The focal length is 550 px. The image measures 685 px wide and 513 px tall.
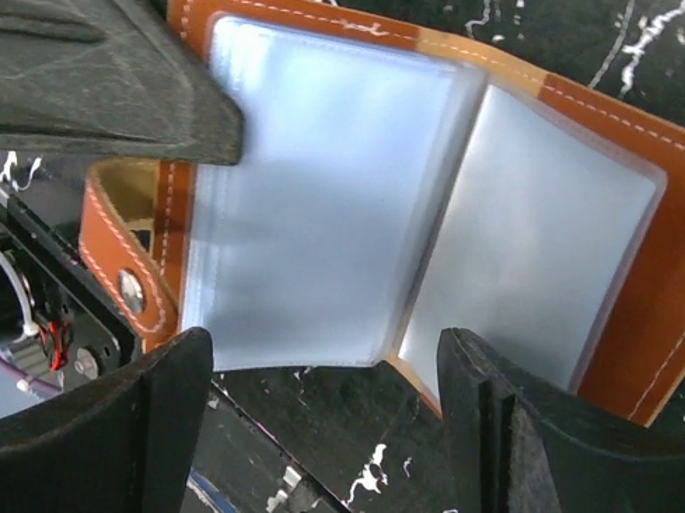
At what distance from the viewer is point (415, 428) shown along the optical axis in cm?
19.4

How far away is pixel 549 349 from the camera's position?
118 millimetres

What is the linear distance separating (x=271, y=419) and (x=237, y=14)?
6.89 inches

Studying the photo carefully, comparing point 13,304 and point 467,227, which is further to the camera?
point 13,304

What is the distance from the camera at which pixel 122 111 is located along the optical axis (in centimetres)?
11.7

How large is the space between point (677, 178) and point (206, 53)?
9.9 cm

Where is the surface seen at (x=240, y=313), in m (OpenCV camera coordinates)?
(-0.027, 0.015, 0.145)

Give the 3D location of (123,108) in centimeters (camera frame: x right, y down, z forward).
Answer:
(-4.6, -3.1, 11.7)

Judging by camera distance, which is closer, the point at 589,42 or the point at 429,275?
the point at 589,42

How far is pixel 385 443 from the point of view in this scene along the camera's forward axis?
8.05 inches

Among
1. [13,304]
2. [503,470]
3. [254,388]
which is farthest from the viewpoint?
[13,304]

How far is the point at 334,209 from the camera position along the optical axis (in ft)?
0.45

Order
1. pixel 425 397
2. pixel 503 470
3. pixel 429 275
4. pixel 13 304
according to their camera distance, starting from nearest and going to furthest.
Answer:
pixel 503 470 → pixel 429 275 → pixel 425 397 → pixel 13 304

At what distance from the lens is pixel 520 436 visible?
88 mm

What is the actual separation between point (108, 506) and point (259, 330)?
6.7cm

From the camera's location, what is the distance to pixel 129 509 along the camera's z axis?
0.09 metres

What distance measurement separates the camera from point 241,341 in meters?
0.15

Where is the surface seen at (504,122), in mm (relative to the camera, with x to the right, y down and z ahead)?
(36, -30, 122)

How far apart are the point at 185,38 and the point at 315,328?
80mm

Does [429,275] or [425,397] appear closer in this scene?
[429,275]

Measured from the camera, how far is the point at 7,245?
32.7 cm

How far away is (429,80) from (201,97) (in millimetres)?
50

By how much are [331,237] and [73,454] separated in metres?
0.08
